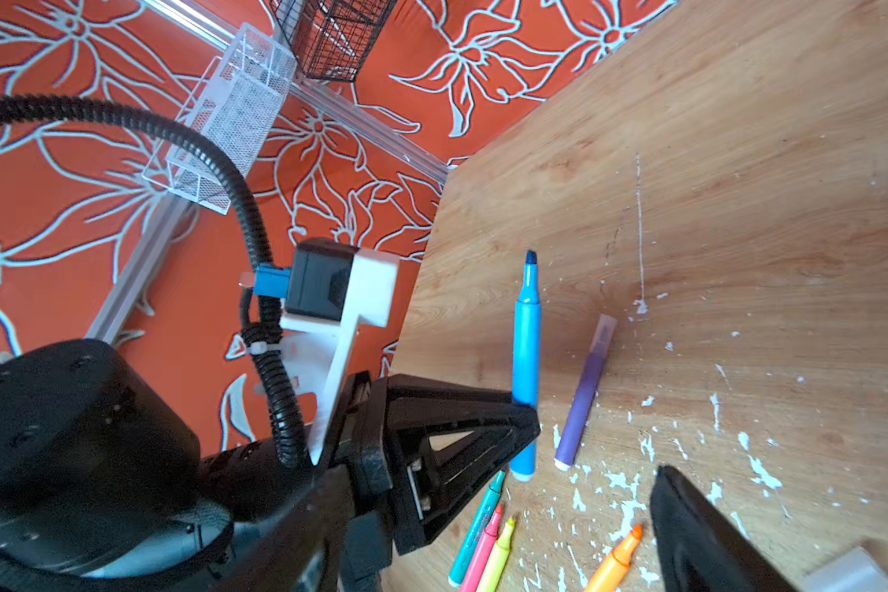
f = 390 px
**If you ran a tape measure from the lens to each object, which of the purple pen at pixel <605, 330> or the blue pen at pixel <528, 309> would give the smaller reading?**
the blue pen

**To get the yellow pen at pixel <500, 552> sharp after focusing on the blue pen at pixel <528, 309>, would the focus have to move closer in?**
no

**Sweeping sideways from the photo's centre, which direction gets you to the orange pen at pixel <609, 576> before you hit the edge, left or right?**
right

